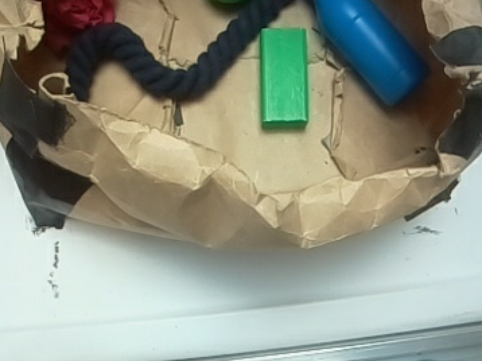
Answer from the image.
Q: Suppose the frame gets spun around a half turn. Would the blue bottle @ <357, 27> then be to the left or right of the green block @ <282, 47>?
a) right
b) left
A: b) left
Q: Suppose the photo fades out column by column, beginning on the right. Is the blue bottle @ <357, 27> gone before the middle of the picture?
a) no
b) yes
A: b) yes
